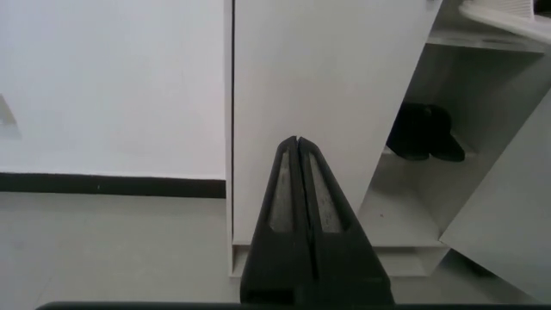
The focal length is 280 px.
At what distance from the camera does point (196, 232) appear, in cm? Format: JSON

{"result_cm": 72.8}

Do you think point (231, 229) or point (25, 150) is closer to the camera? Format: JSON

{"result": "point (231, 229)"}

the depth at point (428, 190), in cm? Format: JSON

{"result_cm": 68.9}

